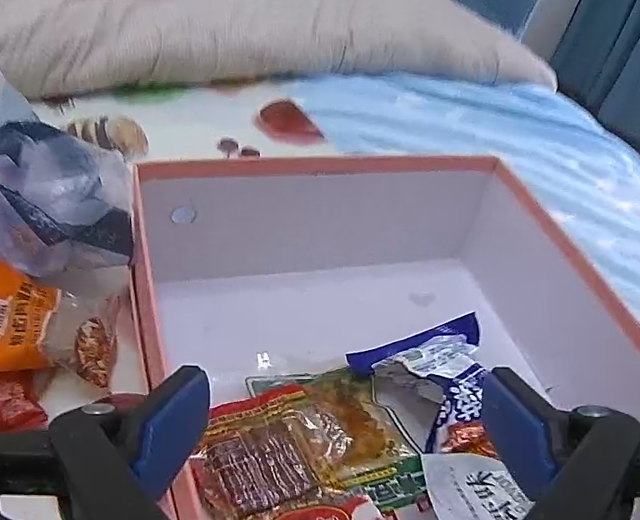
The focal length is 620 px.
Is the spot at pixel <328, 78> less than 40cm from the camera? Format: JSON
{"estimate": false}
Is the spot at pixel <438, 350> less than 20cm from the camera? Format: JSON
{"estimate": false}
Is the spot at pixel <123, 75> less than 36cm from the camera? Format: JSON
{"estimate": false}
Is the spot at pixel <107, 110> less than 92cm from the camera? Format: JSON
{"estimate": true}
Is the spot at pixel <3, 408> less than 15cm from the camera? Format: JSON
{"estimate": false}
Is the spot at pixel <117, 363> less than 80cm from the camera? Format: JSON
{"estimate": true}
